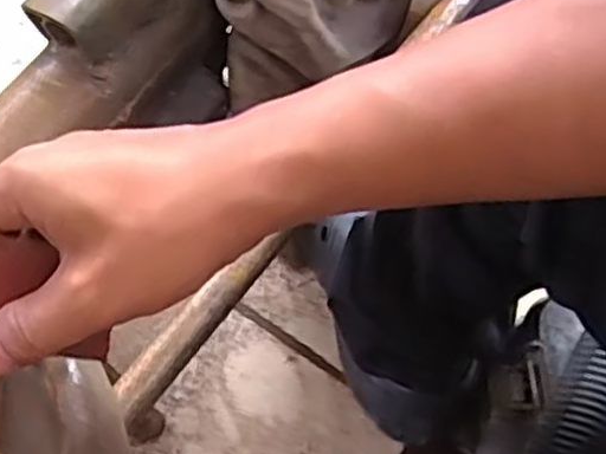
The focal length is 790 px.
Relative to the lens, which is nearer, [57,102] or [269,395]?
[57,102]

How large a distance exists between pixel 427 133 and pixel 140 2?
25.4 cm

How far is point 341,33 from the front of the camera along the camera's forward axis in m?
0.490

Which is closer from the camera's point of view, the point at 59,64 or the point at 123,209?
the point at 123,209

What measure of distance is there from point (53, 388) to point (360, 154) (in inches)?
7.41

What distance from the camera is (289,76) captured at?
20.34 inches

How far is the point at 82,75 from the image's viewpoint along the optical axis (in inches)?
17.64

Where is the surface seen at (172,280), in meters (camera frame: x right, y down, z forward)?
(-0.044, 0.018, 0.260)

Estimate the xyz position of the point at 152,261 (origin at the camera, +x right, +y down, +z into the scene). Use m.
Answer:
(-0.050, 0.012, 0.255)

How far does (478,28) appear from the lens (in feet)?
0.894

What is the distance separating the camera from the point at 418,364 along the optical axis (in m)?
0.617

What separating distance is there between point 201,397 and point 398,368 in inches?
7.59

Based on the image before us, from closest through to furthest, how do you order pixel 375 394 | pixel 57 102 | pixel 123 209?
1. pixel 123 209
2. pixel 57 102
3. pixel 375 394

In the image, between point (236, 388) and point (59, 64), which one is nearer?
point (59, 64)

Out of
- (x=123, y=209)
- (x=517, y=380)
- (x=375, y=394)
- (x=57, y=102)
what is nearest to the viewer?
(x=123, y=209)

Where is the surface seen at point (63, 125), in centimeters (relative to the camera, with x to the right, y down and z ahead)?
(-14.1, -6.0, 44.6)

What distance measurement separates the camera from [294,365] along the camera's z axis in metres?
0.737

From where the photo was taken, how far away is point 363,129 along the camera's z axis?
25.3 cm

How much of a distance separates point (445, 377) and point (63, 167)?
420mm

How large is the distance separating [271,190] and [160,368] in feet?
0.566

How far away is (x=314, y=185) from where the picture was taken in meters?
0.258

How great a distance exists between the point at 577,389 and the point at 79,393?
0.320 metres

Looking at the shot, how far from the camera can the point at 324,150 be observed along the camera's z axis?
25.2cm
